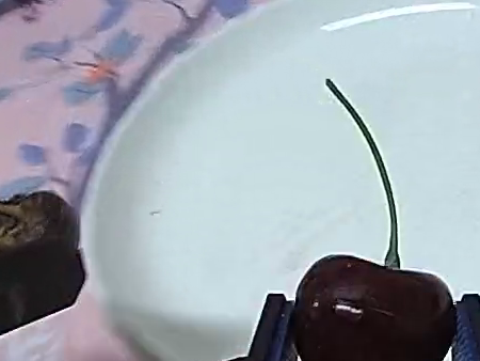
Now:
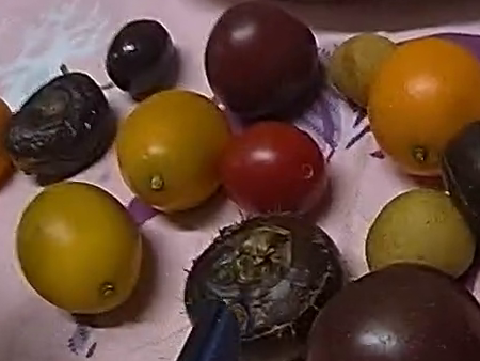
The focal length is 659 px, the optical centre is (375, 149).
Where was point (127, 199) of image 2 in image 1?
out of view
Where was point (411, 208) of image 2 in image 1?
out of view
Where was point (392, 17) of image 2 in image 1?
out of view
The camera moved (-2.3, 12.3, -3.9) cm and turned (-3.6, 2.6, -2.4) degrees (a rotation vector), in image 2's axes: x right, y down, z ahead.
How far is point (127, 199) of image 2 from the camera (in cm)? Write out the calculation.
Same point in image 1: out of view, so can't triangulate
Depth ~ 21.3 cm
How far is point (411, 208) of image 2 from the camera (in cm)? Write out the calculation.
Same point in image 1: out of view, so can't triangulate
Depth ~ 15.9 cm
